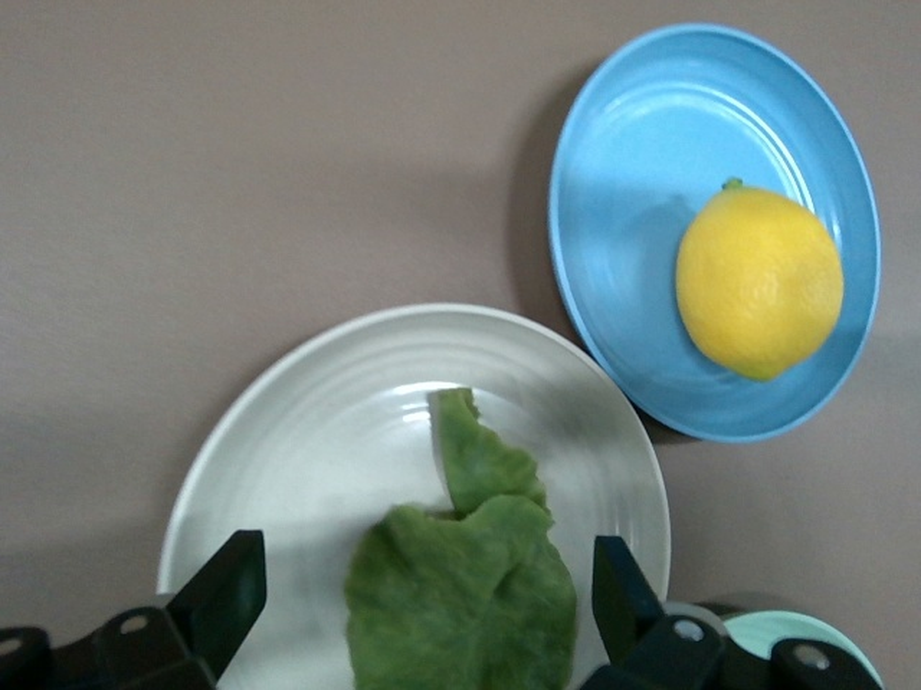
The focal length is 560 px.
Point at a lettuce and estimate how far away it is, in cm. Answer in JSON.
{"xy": [461, 581], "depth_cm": 21.2}
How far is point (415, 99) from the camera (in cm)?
23.8
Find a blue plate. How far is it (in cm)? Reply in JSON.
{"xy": [633, 216], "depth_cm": 26.7}
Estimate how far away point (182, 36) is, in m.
0.208
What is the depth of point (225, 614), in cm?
12.6
